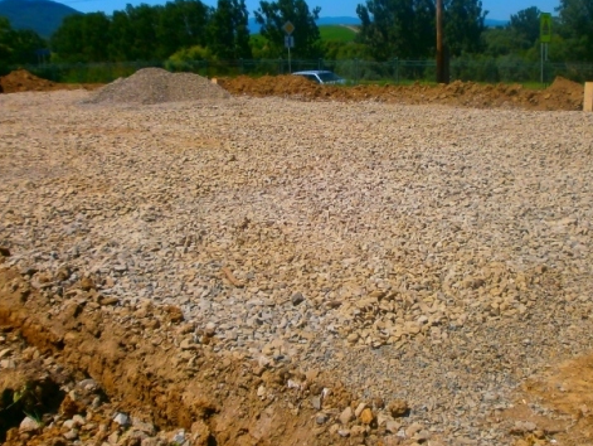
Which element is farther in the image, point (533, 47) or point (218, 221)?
point (533, 47)

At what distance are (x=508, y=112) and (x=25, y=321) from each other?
37.3ft

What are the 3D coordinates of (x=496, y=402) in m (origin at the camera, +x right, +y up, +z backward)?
(1.31, -1.17, -4.94)

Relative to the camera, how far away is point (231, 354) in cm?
543

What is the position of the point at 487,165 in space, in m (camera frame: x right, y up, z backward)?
(2.45, 0.73, -9.61)

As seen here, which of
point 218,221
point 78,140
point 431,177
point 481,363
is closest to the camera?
point 481,363

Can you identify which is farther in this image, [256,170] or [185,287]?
[256,170]

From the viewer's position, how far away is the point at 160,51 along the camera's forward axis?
48460 millimetres

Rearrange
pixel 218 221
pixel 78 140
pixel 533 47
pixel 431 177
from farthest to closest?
pixel 533 47 → pixel 78 140 → pixel 431 177 → pixel 218 221

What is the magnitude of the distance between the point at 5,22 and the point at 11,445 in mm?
54756

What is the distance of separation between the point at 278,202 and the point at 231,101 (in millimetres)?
10594

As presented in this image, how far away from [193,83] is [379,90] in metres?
4.89

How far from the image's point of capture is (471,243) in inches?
278

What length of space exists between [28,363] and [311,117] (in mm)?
9851

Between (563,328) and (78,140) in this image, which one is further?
(78,140)

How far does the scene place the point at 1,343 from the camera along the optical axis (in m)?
5.60

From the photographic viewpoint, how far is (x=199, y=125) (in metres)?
13.4

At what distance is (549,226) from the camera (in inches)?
295

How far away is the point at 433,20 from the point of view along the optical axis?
49093mm

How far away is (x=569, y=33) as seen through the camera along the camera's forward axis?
139ft

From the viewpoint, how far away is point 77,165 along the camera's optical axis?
9999 millimetres

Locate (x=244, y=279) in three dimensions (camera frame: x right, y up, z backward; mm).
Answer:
(-434, -473, -6483)

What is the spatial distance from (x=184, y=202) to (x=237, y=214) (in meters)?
0.73
